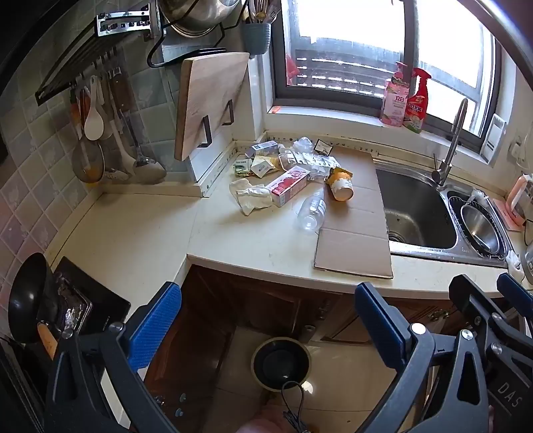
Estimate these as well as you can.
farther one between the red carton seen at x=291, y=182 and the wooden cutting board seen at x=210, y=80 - the red carton
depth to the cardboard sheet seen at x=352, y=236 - 16.5in
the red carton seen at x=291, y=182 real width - 2.5in
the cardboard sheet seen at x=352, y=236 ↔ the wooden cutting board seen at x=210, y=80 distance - 17.8in
